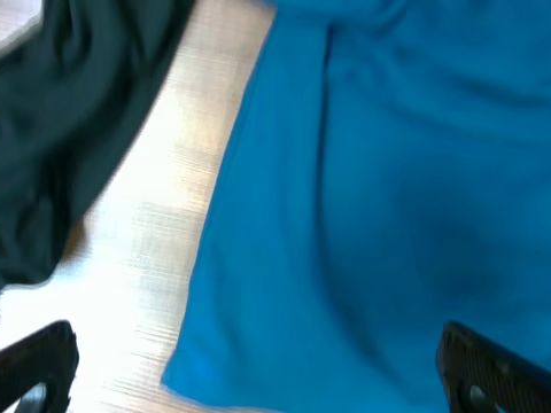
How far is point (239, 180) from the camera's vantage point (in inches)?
13.06

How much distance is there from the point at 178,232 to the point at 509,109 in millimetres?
322

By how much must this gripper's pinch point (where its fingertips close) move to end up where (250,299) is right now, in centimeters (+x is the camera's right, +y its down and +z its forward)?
(-1.9, 5.5, 25.7)

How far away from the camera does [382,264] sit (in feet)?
1.19

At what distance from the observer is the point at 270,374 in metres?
0.37

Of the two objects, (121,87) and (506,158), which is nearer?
(121,87)

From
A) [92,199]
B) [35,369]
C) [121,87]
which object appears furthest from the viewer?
[92,199]

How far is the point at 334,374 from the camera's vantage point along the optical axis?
37.5 cm

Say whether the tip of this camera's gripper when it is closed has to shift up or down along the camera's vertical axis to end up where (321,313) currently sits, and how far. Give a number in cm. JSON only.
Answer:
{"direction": "down", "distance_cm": 7.0}

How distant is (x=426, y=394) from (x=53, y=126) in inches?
16.95

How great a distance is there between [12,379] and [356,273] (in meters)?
0.32

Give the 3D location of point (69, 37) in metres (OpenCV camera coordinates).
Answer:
(-0.156, -0.129, 0.274)

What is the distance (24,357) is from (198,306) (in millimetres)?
280

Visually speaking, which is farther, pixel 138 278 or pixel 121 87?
pixel 138 278

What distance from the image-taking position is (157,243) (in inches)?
13.49

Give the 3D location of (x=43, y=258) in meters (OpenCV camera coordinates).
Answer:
(-0.189, 0.043, 0.293)

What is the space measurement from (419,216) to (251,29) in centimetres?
22.8

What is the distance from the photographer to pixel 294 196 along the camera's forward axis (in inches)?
13.27

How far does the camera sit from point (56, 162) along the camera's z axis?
11.76 inches

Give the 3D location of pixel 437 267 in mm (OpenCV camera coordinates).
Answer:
(158, 60, 368)

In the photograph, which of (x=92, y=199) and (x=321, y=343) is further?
(x=321, y=343)

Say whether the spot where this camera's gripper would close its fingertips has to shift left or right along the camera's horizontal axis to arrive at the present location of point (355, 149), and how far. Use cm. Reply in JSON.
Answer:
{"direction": "right", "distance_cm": 7.7}

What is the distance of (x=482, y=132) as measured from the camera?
1.142 feet

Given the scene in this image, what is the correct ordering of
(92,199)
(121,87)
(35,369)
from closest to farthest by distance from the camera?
(35,369), (121,87), (92,199)

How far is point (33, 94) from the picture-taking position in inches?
11.13

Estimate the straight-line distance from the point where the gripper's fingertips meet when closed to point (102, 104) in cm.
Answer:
26.1

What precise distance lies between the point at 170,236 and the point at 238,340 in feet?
0.39
